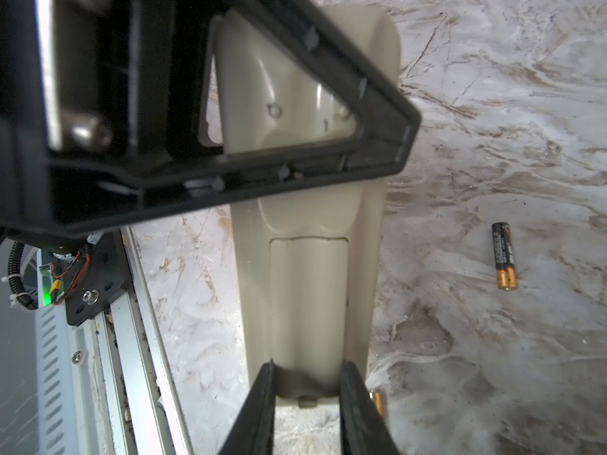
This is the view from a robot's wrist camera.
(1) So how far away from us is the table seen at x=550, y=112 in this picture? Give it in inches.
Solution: 8 inches
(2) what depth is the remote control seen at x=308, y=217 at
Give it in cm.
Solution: 8 centimeters
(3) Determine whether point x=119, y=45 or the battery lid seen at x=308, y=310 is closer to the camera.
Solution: Point x=119, y=45
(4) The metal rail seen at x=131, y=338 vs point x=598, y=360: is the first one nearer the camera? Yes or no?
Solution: No
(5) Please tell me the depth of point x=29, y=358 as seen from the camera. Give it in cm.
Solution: 28 centimeters
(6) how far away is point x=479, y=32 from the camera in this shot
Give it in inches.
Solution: 10 inches
